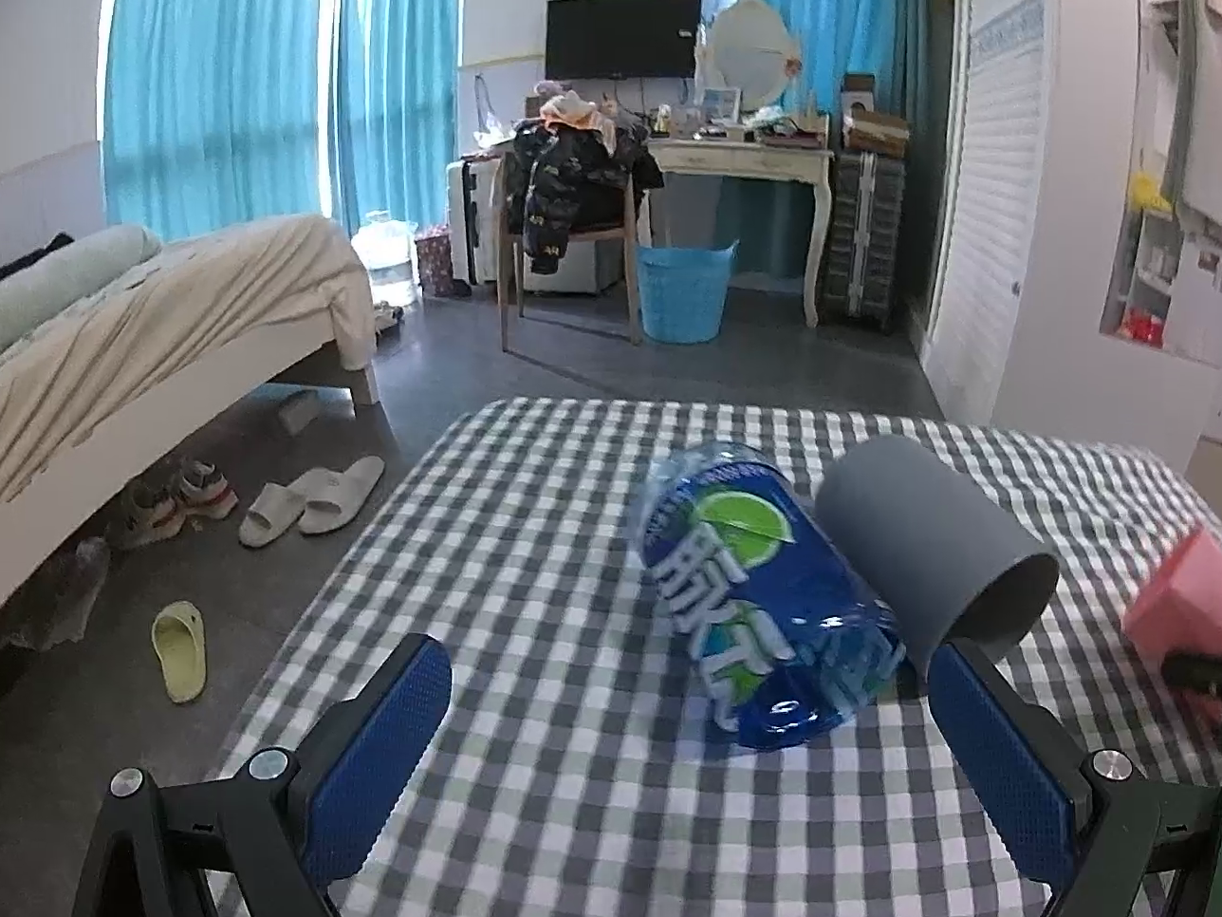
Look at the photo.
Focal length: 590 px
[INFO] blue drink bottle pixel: column 765, row 595
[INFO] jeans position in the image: Not in view
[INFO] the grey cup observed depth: 20.0 cm
